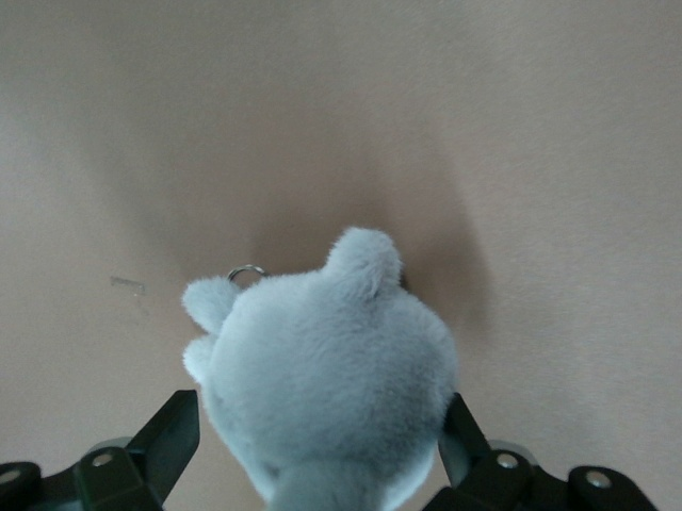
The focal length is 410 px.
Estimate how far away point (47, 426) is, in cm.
23.7
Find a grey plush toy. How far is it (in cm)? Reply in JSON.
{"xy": [329, 362], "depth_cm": 12.2}
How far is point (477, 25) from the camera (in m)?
0.141
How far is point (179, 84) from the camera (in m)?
0.170
